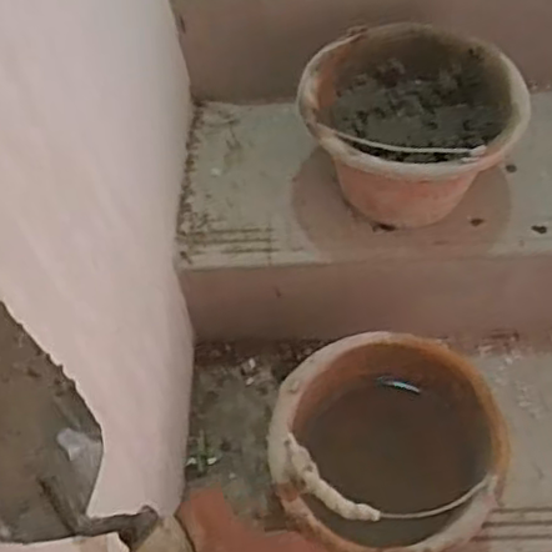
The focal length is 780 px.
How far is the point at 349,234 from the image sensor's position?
94.7 cm

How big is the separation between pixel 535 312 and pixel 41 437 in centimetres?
81.1

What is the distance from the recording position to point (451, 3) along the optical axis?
0.965 m

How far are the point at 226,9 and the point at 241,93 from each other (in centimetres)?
12.2

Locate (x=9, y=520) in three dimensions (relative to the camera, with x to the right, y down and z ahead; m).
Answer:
(-0.114, 0.104, 0.343)

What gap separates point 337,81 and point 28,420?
665 mm

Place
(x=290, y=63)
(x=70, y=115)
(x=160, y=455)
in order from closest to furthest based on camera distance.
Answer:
(x=70, y=115) → (x=160, y=455) → (x=290, y=63)

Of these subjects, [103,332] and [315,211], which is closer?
[103,332]

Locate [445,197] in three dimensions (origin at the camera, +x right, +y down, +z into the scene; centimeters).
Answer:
(19.7, -9.2, 90.8)

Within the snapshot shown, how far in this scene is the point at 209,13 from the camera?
3.280ft

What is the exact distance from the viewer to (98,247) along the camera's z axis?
25.33 inches

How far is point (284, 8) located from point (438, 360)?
48.6 cm

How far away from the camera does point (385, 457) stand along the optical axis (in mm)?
1016

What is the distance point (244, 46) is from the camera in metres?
1.034

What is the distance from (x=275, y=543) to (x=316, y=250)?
0.632m

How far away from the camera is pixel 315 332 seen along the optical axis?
104.5 cm

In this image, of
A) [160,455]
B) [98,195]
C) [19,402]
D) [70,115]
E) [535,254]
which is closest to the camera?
[19,402]

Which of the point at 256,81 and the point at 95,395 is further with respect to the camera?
the point at 256,81

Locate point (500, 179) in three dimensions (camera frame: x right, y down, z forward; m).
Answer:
(0.282, -0.123, 0.978)

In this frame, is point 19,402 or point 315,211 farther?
point 315,211

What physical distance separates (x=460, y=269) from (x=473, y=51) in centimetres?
26.1

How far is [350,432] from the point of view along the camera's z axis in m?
1.038

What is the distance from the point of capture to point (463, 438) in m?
0.933
